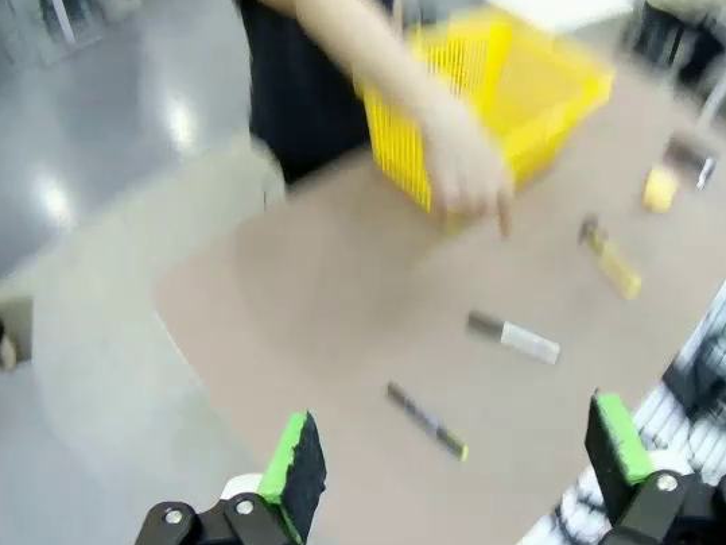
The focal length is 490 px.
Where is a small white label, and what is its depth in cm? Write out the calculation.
Pixel: (520, 337)
Edge pixels: (503, 331), (558, 356)
Span in the image = sqrt((558 - 503)**2 + (356 - 331)**2) = 60 px
True span ~ 8.6 cm
Depth = focal length * true span / span in the image = 490 * 8.6 / 60 = 70.2 cm
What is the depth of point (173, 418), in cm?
134.6
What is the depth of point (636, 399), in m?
0.63
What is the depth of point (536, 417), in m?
0.61
